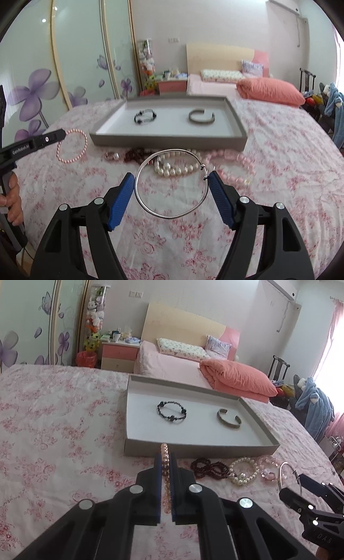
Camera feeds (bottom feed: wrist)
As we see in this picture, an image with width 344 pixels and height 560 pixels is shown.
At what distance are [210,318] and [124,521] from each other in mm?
2567

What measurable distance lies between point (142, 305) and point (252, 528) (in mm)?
2337

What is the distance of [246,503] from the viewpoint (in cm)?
6.3

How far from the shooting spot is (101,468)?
19.5cm

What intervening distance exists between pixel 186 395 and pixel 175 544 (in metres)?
0.340

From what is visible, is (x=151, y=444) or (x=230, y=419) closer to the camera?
(x=151, y=444)

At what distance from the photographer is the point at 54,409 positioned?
0.244m

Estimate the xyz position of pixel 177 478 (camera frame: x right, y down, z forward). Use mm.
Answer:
(3, 32, 87)

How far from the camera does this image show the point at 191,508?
0.068 meters

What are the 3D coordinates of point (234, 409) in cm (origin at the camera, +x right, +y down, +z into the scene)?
(18.1, -3.0, 44.7)

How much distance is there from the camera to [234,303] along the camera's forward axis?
1.911 metres

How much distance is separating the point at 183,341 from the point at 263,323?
156.4 cm

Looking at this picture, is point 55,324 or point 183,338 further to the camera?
point 183,338

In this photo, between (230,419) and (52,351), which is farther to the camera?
(52,351)

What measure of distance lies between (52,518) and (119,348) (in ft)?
6.392

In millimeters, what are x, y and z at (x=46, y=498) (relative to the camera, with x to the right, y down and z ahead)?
(-143, 93, 131)

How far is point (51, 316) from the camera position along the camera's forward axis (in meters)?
0.890

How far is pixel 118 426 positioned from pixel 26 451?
0.160 meters

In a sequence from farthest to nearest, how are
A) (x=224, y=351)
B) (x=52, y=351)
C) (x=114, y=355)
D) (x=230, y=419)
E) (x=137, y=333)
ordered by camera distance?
1. (x=224, y=351)
2. (x=137, y=333)
3. (x=114, y=355)
4. (x=52, y=351)
5. (x=230, y=419)

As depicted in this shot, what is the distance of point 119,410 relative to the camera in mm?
300

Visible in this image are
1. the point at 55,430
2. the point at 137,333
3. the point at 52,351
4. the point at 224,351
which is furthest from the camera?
the point at 224,351

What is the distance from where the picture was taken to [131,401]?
1.095 feet

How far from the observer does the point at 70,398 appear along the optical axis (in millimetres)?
283
